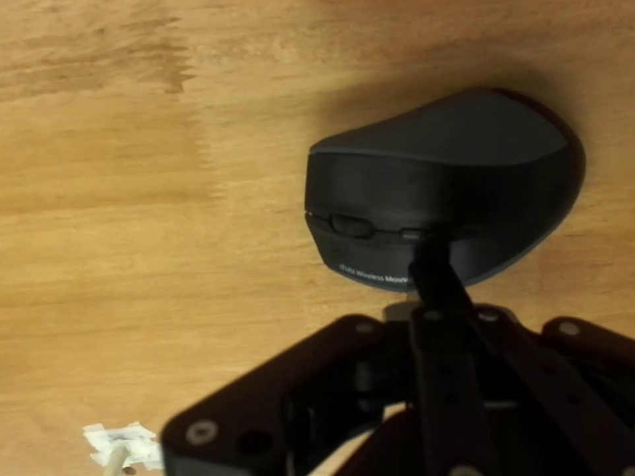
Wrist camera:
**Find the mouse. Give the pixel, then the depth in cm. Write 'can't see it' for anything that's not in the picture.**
(371,182), 16.0 cm

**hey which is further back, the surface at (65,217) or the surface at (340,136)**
the surface at (65,217)

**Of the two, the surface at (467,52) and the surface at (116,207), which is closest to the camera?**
the surface at (467,52)

